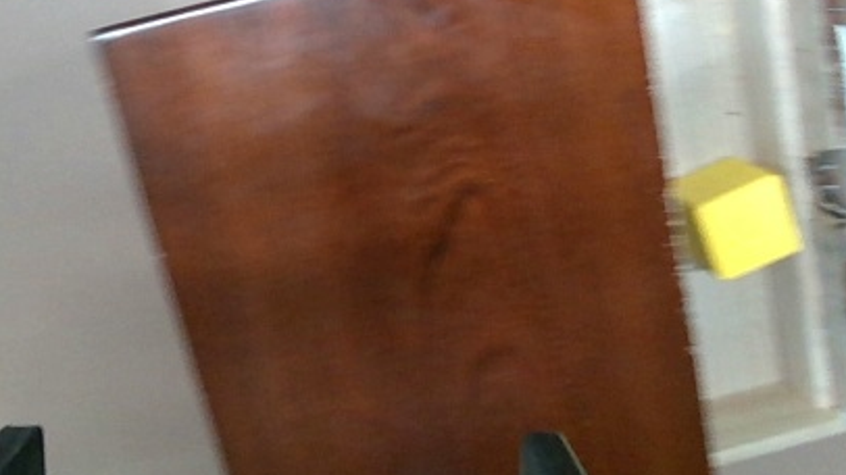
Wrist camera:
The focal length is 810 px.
- right or left: where does the block at pixel <738, 215> have to go to get to the box at pixel <413, 263>?
a: right
b: left
- b
- To end up at the box at pixel <413, 263>, should the drawer at pixel <747, 11> be nudged left or right?
a: right
b: left
- b
- Is the gripper's fingertip position past the drawer at pixel <747, 11> after moving 10 cm forward?
a: Yes
b: No
- b
- Picture the gripper moving 20 cm forward the way it points: would its fingertips end up short of the block at pixel <738, 215>?
a: No
b: Yes
- b
- Retreating from the drawer at pixel <747, 11>: gripper down or up in the image?
a: up
b: down
- b
- Relative to the photo, should the box at pixel <413, 263> be pushed down or up so it arrives at the drawer at pixel <747, 11>?
a: down
b: up
- b
- With a forward move of 60 cm, do the fingertips end up beyond where they'd be level with the box at pixel <413, 263>?
a: Yes
b: No
- a
